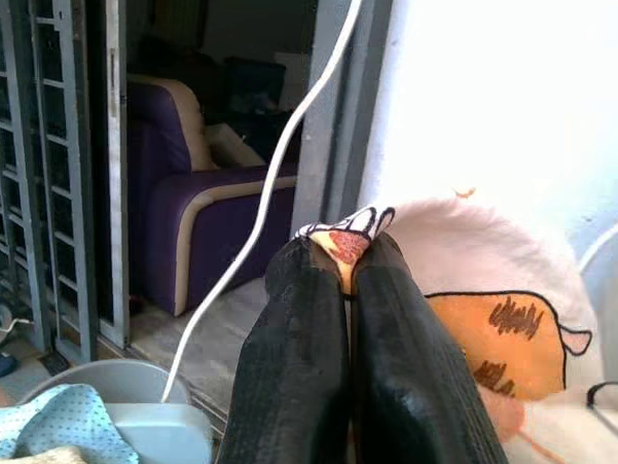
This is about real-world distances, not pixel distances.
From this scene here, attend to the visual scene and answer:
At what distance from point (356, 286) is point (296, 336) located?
0.017m

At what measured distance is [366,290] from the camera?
70 mm

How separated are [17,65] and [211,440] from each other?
1.048m

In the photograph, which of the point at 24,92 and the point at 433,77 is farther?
the point at 24,92

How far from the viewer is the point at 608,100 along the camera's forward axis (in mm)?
471

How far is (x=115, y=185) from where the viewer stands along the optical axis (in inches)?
46.42

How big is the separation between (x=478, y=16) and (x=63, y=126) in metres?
1.018

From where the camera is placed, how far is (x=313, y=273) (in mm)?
72

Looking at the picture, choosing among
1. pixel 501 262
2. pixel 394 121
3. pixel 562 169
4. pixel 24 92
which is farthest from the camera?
pixel 24 92

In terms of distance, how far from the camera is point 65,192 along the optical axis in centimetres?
111.9

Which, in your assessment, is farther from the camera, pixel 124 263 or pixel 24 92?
pixel 124 263

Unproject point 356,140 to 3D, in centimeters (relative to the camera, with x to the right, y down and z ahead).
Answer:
(6.9, -13.3, 61.2)

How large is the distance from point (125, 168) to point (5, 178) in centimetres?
36.3

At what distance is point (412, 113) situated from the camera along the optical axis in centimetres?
59.7

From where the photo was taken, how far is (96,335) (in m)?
1.229

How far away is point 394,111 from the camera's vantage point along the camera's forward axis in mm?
610

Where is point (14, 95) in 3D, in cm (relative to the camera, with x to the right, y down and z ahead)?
(-73.6, -34.3, 102.9)
